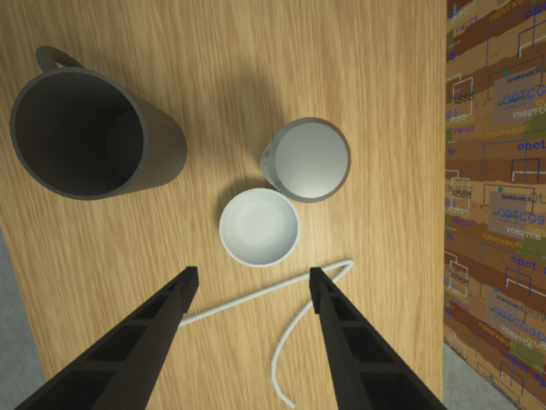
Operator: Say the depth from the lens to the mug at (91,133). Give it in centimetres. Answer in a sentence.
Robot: Looking through the camera, the mug at (91,133) is about 23.3 cm away.
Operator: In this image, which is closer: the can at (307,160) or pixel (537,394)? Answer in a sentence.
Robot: When the can at (307,160) and pixel (537,394) are compared by distance to the camera, the closer is the can at (307,160).
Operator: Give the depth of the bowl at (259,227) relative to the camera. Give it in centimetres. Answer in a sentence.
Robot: From the viewpoint of this photo, the bowl at (259,227) is 28.6 cm away.
